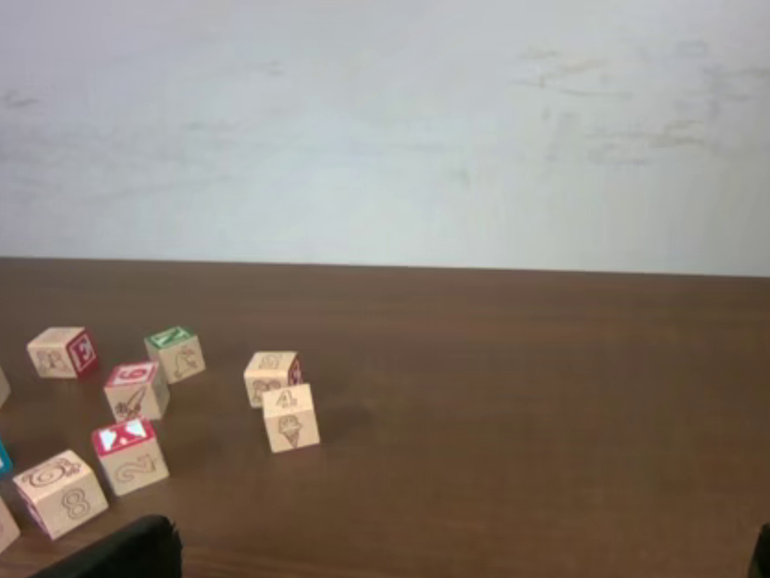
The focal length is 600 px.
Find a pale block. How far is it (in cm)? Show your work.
Pixel: (58, 486)
Opposite edges: (46, 462), (79, 526)
Size in the image = sqrt((79 - 46)^2 + (526 - 462)^2) = 72 px
Actual size ≈ 4.0 cm
Depth = focal length * actual size / size in the image = 600 * 4.0 / 72 = 33.3 cm
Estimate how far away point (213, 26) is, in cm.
55.6
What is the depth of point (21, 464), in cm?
37.9
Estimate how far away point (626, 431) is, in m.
0.395
